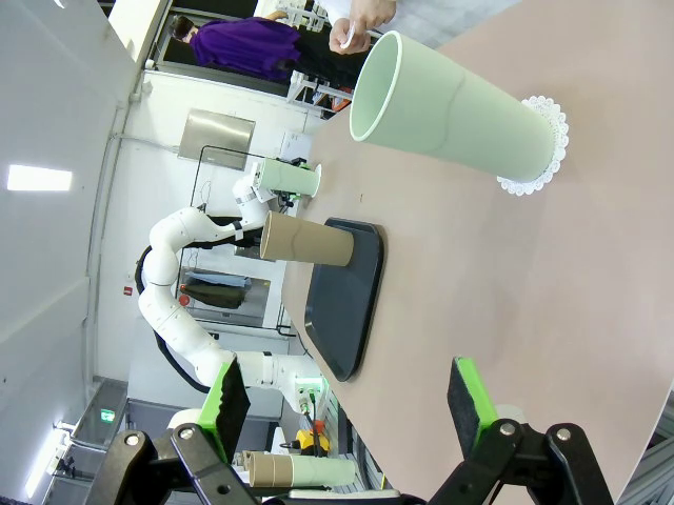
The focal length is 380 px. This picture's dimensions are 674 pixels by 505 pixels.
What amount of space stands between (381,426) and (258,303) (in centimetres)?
425.1

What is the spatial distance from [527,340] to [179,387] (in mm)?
4713

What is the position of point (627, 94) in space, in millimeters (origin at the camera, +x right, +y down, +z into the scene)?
(210, -124, 206)

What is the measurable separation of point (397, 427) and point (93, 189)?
4.134 meters

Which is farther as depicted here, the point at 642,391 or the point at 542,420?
the point at 542,420

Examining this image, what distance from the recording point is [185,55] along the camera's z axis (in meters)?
4.023

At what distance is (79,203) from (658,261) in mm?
4066

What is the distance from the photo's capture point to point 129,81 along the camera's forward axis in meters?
3.570

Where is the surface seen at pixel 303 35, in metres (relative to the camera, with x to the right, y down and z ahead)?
(-0.242, -1.430, 2.103)

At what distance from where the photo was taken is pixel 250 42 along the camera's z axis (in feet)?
6.608

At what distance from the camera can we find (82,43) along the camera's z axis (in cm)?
222.0

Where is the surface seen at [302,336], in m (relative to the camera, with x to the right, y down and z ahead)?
(-0.098, 0.181, 0.929)

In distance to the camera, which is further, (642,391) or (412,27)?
(412,27)

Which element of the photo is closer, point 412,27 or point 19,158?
point 412,27

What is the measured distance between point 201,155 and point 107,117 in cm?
121.1

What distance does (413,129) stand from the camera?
0.244 metres

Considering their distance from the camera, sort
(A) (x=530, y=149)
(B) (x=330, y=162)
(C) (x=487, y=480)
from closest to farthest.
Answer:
(C) (x=487, y=480) < (A) (x=530, y=149) < (B) (x=330, y=162)

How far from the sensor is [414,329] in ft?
1.486

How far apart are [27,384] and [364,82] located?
351.7 cm

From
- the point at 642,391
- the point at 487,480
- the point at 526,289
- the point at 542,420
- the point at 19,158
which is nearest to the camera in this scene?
the point at 487,480

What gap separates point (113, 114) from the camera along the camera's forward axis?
3418mm

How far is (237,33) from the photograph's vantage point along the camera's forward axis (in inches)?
77.40

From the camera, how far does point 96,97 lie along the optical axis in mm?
2875
